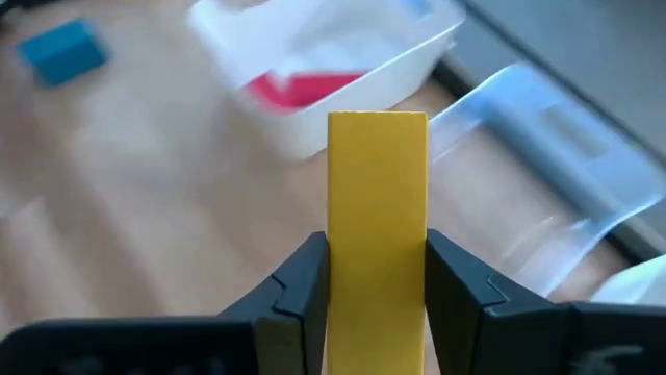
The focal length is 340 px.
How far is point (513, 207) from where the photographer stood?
0.302 m

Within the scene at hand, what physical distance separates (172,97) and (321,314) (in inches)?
12.29

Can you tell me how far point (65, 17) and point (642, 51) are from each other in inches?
69.14

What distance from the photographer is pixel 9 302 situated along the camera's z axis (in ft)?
0.780

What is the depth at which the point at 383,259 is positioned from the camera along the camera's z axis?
0.094 metres

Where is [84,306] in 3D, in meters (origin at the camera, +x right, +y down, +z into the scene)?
(-0.183, 0.085, 0.240)

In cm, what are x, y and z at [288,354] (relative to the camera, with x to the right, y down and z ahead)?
(-0.9, 2.9, 5.8)

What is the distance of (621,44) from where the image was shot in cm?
130.3

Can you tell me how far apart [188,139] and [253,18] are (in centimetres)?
12.6

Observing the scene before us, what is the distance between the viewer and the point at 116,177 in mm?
285

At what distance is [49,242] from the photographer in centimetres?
25.7

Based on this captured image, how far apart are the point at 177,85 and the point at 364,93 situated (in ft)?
0.631

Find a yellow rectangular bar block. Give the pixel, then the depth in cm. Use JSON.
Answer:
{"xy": [377, 218], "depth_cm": 9.4}

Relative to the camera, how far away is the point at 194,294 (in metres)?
0.250

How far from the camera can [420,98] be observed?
13.75 inches

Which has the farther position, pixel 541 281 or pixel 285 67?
pixel 285 67

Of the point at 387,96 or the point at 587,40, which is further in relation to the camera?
the point at 587,40

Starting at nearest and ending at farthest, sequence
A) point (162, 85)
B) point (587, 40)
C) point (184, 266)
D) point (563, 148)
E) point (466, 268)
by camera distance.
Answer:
point (466, 268) < point (184, 266) < point (563, 148) < point (162, 85) < point (587, 40)
